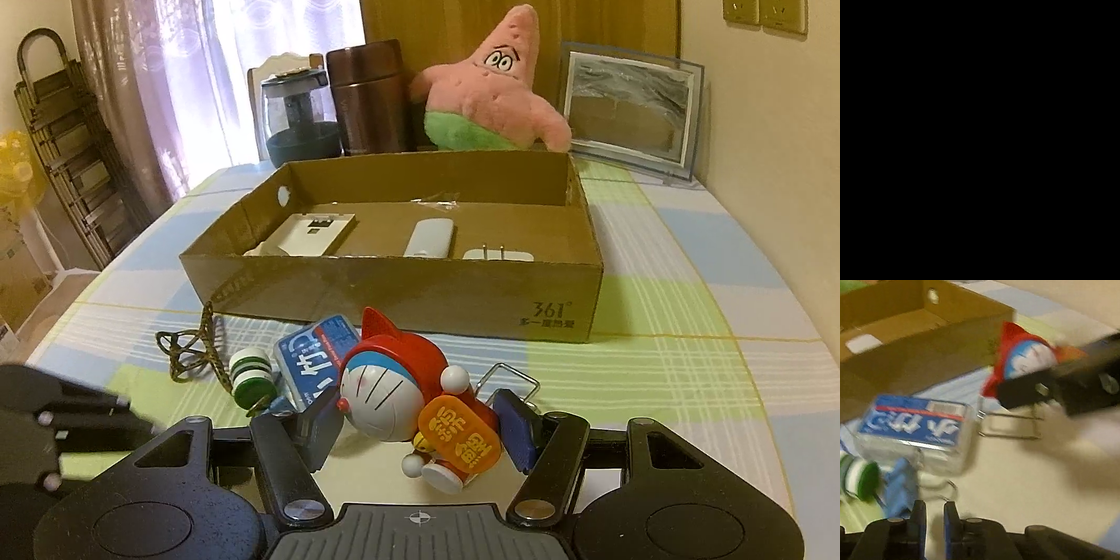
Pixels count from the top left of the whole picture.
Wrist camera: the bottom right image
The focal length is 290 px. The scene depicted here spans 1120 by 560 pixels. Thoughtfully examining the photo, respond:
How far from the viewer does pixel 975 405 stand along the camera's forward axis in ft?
0.909

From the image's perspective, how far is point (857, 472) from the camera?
178mm

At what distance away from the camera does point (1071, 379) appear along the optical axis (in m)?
0.107

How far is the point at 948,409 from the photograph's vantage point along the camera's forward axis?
0.732ft

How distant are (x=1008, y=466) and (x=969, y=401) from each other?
0.280 ft

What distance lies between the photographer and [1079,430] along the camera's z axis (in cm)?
25.9

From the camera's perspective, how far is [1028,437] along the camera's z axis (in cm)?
24.8

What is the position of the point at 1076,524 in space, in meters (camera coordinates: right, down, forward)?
(0.070, 0.072, 0.186)

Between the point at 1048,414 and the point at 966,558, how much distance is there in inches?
7.90

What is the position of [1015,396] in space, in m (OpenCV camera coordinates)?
(0.021, -0.013, 0.165)

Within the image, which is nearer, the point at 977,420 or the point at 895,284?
the point at 977,420

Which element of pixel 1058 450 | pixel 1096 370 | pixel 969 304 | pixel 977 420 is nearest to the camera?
pixel 1096 370

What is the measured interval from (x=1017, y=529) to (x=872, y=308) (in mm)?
382

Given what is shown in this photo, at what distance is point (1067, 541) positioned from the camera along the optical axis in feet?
0.273

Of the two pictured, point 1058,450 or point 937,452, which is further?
point 1058,450

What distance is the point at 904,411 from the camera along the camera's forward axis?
8.61 inches

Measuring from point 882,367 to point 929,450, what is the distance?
94 mm
